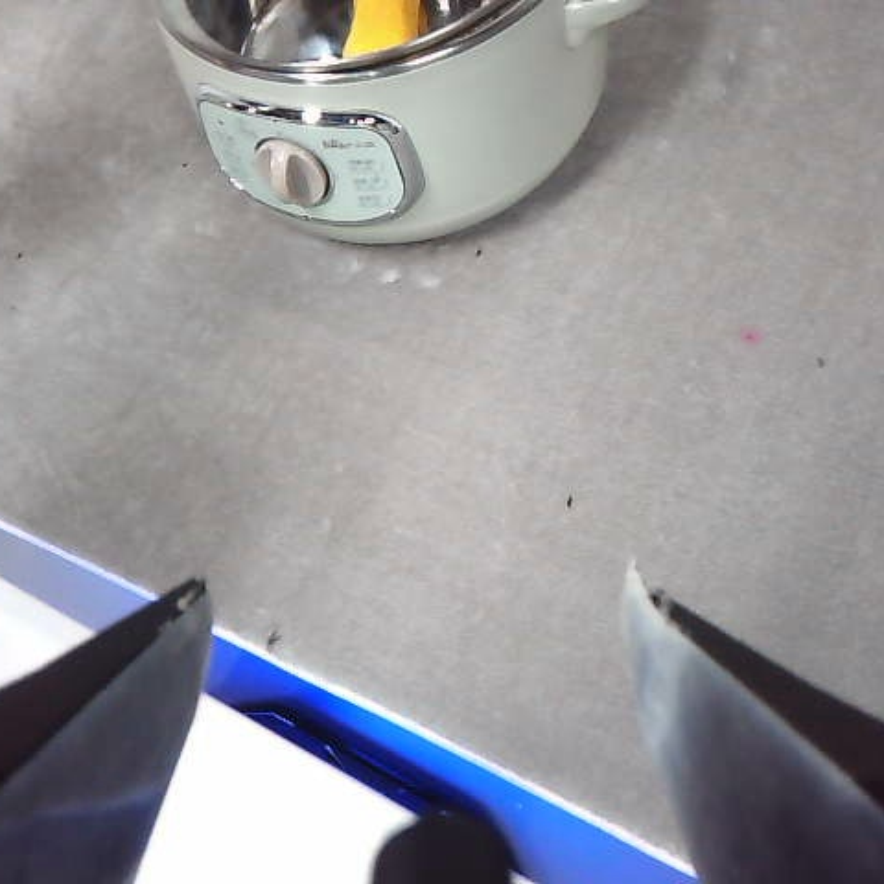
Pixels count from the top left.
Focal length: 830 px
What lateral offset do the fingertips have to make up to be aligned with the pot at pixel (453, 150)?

1.1 cm right

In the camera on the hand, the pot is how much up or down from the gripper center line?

5.7 cm up

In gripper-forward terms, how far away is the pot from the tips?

33.5 cm

